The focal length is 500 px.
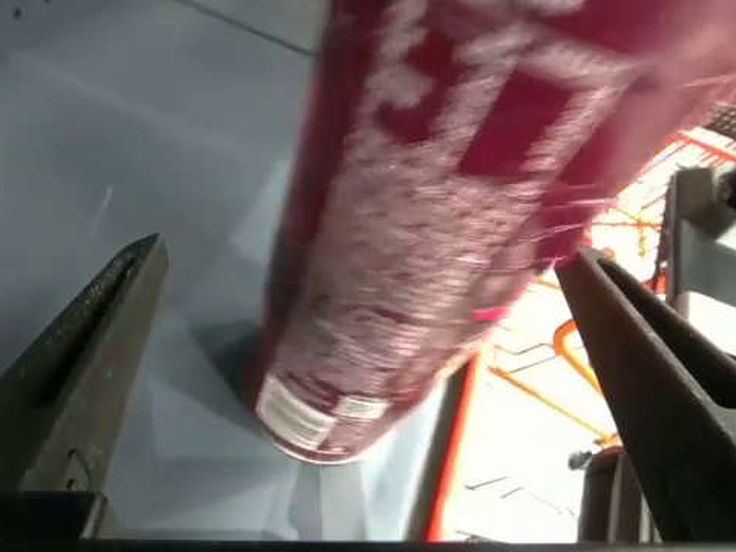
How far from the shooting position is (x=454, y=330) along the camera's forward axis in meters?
0.11

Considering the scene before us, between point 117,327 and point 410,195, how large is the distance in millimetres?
59

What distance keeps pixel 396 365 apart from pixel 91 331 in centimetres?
6.7

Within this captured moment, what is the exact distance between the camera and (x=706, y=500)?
0.08m

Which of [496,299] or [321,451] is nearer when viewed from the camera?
[496,299]

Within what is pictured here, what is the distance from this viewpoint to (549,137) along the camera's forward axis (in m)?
0.07

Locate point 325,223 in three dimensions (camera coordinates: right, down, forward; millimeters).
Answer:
(-8, -10, 99)

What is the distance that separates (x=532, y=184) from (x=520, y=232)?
0.41 inches

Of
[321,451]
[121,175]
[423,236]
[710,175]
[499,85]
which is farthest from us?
[710,175]

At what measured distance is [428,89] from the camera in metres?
0.07

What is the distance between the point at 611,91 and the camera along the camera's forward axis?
0.07 m

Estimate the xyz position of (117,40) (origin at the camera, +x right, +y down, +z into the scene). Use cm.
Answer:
(-14.8, -13.9, 28.3)

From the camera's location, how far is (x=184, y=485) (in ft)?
0.54

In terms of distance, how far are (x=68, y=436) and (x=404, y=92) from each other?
0.07m

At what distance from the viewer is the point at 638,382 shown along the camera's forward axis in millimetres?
98

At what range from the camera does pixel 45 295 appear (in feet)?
0.60

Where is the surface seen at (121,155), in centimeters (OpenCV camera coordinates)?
(-12.1, -6.0, 23.7)

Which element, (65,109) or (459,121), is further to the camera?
(65,109)

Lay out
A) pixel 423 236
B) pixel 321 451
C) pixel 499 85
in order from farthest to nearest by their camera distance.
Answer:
pixel 321 451 > pixel 423 236 > pixel 499 85

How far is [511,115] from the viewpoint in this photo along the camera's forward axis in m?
0.07

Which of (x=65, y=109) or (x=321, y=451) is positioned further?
(x=65, y=109)

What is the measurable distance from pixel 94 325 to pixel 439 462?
0.15 m

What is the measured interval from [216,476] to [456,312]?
0.376 feet
